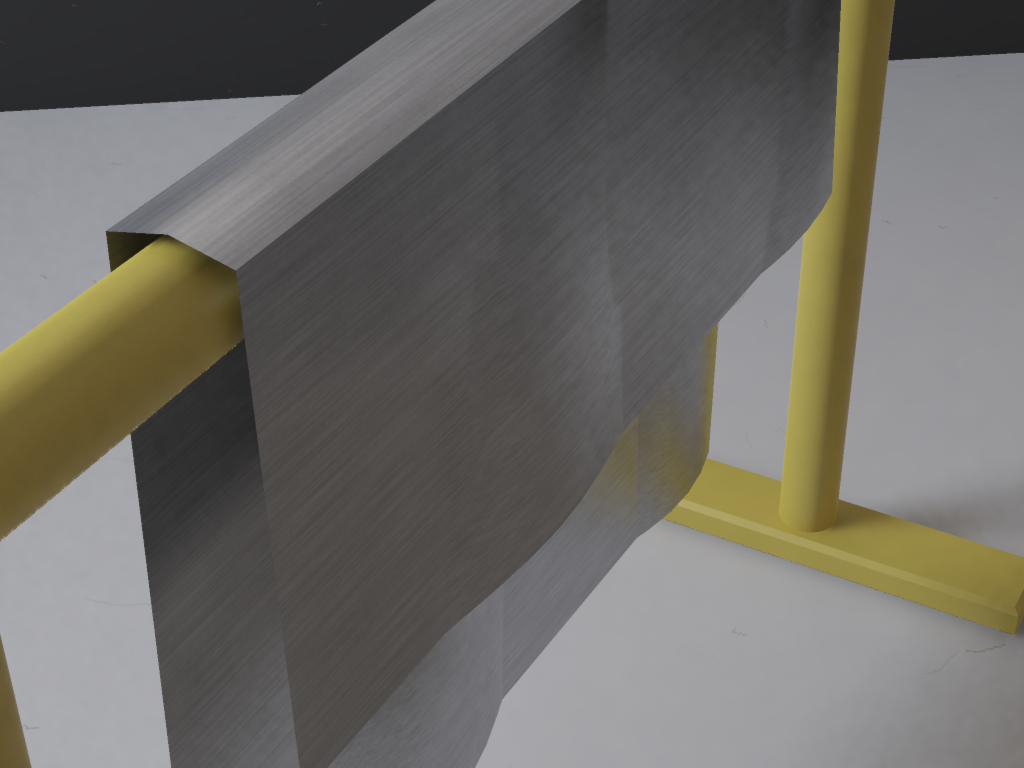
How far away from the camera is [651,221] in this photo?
0.400 metres

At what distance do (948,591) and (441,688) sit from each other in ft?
0.800

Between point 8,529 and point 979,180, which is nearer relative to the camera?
point 8,529

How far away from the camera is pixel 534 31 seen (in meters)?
0.334

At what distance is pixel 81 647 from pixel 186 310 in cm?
37.6

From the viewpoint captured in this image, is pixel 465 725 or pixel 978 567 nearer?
pixel 465 725

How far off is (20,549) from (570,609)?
240 millimetres

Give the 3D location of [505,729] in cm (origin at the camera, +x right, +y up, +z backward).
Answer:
(-0.2, -10.9, -58.3)

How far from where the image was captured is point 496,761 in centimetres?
57.2

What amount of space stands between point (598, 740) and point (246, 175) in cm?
33.4

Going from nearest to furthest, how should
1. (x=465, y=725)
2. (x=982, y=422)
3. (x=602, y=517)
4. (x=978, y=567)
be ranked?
(x=465, y=725) → (x=602, y=517) → (x=978, y=567) → (x=982, y=422)

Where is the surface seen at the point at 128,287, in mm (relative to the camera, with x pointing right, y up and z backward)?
(-55, 14, -265)

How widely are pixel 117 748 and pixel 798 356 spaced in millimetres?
252

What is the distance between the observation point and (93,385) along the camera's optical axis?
9.93 inches

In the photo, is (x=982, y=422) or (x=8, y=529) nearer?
(x=8, y=529)

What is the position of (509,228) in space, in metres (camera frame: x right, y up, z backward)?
(0.000, 0.029, -0.341)

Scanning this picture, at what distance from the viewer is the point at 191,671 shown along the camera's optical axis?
34.4cm

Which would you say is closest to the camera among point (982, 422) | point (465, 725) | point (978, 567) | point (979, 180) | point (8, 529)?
point (8, 529)

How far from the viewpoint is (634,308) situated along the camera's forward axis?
405mm

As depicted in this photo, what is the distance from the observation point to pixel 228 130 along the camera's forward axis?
92.1 cm

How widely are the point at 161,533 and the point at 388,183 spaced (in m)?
0.074

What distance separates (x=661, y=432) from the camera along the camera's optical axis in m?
0.530

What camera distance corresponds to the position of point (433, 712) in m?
0.437
